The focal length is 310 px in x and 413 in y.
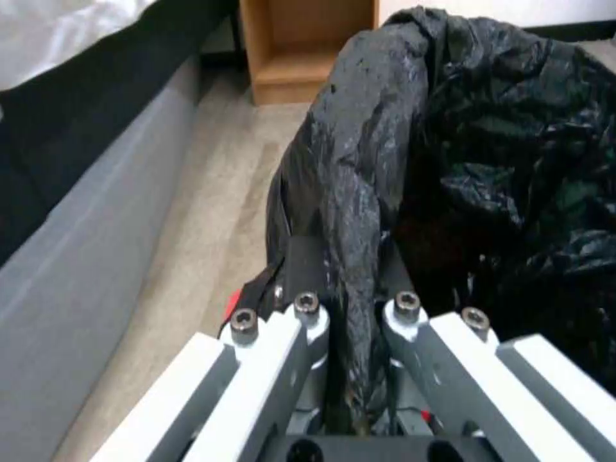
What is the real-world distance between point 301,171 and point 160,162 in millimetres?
640

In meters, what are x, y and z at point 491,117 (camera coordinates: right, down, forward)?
(0.099, -0.046, 0.169)

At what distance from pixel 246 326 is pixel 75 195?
0.497 m

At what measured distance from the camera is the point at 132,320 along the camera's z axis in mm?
537

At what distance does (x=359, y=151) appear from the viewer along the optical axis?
108 millimetres

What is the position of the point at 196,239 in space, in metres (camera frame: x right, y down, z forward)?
(-0.234, 0.015, 0.655)

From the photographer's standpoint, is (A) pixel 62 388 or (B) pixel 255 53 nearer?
(A) pixel 62 388

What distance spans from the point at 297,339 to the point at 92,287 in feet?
1.601

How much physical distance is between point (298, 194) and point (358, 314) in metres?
0.063

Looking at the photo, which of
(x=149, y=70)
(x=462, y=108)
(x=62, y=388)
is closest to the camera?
(x=462, y=108)

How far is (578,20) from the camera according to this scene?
1.092 metres

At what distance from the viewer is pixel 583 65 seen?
16.2cm

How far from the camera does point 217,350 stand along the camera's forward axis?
0.080 meters

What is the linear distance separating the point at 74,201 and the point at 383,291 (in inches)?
20.04

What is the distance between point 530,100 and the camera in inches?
6.55

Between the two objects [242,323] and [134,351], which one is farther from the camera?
[134,351]

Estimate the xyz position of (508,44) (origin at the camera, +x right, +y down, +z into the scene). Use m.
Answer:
(0.100, -0.069, 0.156)

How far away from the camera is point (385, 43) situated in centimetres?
12.8

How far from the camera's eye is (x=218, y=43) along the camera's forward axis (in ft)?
4.190

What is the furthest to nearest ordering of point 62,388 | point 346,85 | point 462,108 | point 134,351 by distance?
point 134,351
point 62,388
point 462,108
point 346,85

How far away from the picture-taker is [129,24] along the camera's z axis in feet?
1.691

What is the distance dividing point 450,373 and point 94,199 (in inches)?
21.02

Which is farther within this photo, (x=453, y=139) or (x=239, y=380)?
(x=453, y=139)
